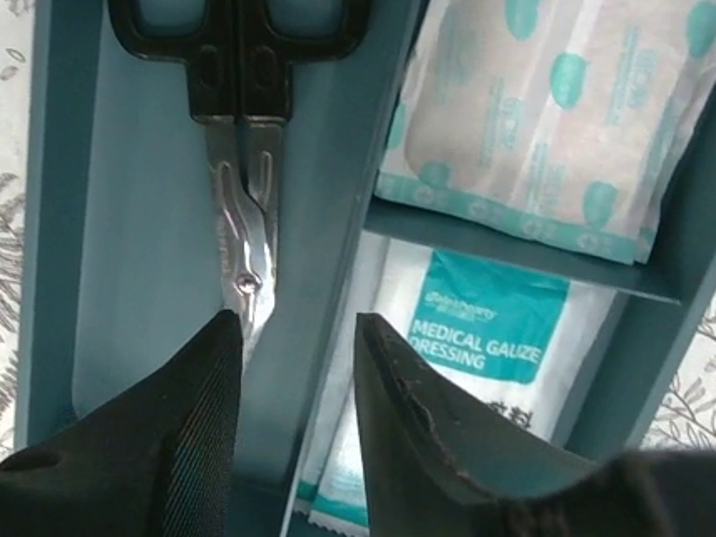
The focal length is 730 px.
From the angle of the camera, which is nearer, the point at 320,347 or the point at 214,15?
the point at 214,15

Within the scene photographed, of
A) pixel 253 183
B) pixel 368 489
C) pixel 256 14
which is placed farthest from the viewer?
pixel 253 183

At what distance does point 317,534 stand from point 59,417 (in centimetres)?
8.4

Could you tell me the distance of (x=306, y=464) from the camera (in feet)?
0.721

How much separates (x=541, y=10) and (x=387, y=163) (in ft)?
0.158

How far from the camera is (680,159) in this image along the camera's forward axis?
17.5cm

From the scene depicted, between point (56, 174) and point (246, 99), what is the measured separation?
0.163ft

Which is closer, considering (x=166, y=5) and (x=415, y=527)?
(x=415, y=527)

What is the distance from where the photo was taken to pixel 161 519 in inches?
2.65

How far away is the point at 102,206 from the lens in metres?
0.192

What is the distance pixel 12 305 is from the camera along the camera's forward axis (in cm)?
20.8

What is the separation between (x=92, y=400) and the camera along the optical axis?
0.717 ft

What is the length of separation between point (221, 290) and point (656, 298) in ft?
0.359

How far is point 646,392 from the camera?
177mm

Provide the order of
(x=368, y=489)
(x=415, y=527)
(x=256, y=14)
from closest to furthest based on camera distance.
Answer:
(x=415, y=527)
(x=368, y=489)
(x=256, y=14)

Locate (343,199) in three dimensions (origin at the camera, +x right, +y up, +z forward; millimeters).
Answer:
(-4, 18, 187)

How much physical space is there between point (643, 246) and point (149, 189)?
126 millimetres

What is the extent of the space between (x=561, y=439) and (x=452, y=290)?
5.5cm

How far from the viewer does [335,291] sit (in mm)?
192

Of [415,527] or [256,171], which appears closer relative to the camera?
[415,527]

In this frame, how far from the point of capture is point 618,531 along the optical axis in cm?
3.6

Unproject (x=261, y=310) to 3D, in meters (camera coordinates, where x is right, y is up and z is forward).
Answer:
(-0.027, -0.011, 0.199)

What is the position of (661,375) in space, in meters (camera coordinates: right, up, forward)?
(0.070, -0.025, 0.174)
